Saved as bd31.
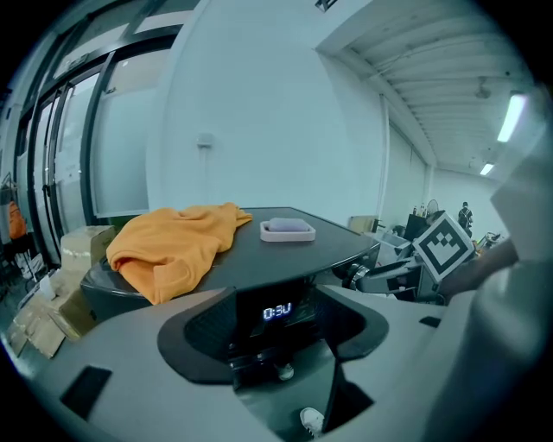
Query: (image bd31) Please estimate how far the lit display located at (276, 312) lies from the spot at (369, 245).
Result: Roughly 245 millimetres.
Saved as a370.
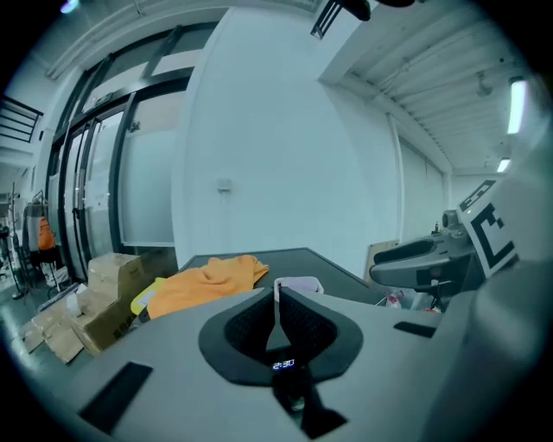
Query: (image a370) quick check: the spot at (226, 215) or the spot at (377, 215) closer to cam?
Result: It's the spot at (226, 215).
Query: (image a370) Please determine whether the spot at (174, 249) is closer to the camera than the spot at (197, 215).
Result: no
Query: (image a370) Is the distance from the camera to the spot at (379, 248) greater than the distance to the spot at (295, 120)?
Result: yes
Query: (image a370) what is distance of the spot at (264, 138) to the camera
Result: Estimated at 875 millimetres.
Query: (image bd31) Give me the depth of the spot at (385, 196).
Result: The camera is 1556 millimetres from the spot at (385, 196).
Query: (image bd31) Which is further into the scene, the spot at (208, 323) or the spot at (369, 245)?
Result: The spot at (369, 245) is farther.
